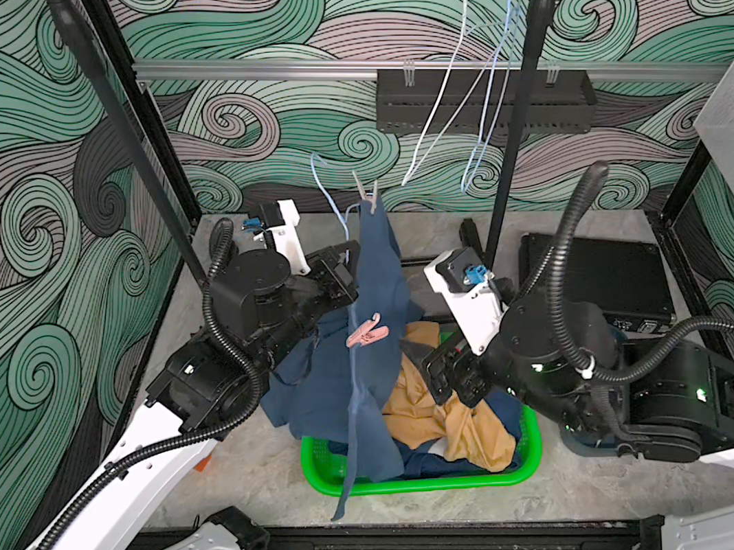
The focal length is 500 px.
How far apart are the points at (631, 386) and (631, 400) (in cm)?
1.1
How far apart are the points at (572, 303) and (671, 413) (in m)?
0.099
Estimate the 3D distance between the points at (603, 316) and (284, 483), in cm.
68.9
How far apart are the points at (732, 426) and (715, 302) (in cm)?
88.6
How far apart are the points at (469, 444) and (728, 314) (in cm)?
67.3
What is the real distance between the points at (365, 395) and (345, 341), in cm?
7.2
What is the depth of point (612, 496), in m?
0.823
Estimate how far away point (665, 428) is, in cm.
34.7
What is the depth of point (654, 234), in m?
1.210
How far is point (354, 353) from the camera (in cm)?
58.8
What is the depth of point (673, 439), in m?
0.356
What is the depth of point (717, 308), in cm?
110.0
